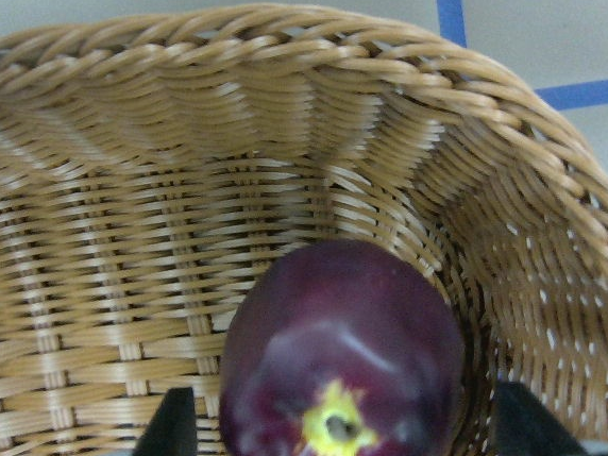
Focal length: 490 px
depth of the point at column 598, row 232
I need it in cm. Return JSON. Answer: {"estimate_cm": 14.4}
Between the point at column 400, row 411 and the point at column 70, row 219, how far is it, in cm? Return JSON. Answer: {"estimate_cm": 15.6}
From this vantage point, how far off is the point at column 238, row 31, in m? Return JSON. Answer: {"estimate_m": 0.142}
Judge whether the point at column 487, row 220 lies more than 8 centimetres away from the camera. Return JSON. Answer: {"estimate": true}
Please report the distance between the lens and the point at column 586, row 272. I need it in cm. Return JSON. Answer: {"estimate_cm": 15.7}
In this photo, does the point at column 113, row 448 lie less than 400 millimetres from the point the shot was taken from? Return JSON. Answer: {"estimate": true}
